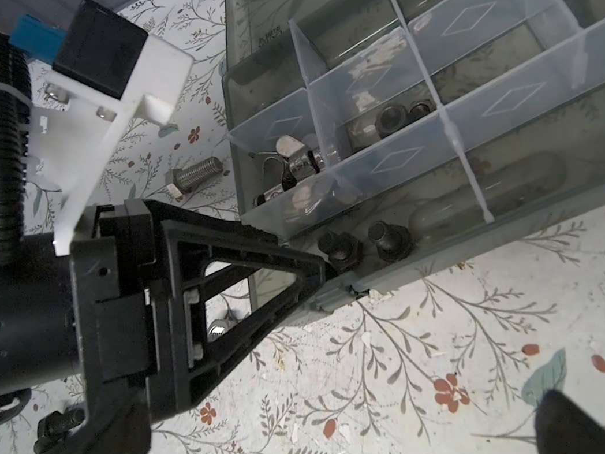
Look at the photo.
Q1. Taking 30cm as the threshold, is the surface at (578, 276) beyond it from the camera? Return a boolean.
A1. false

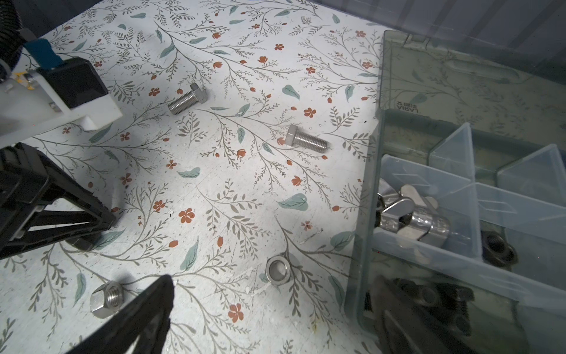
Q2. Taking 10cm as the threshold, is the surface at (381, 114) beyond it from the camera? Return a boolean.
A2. true

